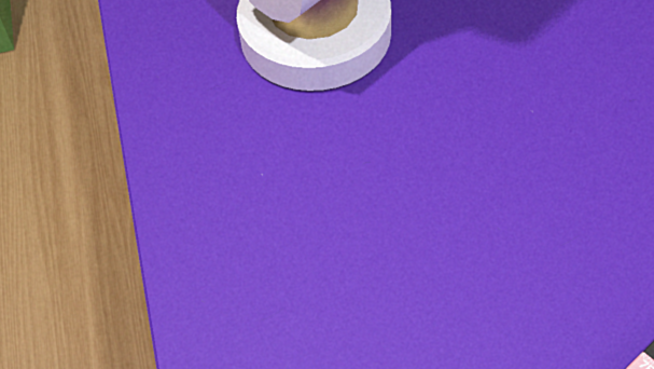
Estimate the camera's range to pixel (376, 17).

Maybe 79.1cm.

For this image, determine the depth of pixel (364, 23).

I'd estimate 78.8cm.

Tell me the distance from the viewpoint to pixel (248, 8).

80.5cm from the camera.

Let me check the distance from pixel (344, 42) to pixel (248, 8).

They're about 8.8cm apart.

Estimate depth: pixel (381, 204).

It's roughly 72.9cm from the lens.

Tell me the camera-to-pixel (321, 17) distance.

Pixel (321, 17) sits about 76.4cm away.

